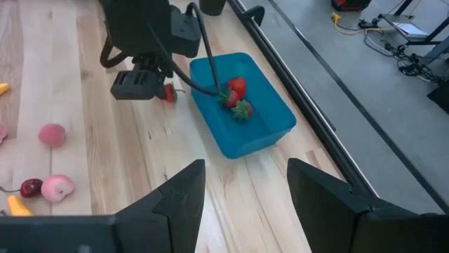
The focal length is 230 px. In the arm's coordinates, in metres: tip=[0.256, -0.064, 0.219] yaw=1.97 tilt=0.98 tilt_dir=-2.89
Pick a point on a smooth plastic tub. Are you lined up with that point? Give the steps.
Smooth plastic tub: at (270, 123)
Going straight down, the gripper lands at: (193, 242)
Offset right in the image: about 0.125 m
Offset up in the image: about 0.204 m
Image right, in the arm's axes = (cos(yaw), sin(yaw)) = (cos(1.97), sin(1.97)) = (-0.389, 0.921)
Image up, in the arm's axes = (-sin(yaw), cos(yaw)) = (-0.921, -0.389)
Move = offset right * image right + offset up * image up = 0.125 * (-0.389, 0.921) + 0.204 * (-0.921, -0.389) = (-0.237, 0.036) m
New position = tip + move = (0.256, -0.064) + (-0.237, 0.036) = (0.019, -0.028) m
Distance to move = sqrt((-0.237)^2 + 0.036^2) = 0.240 m
Lined up (within 0.02 m)? 0.240 >= 0.02, so no
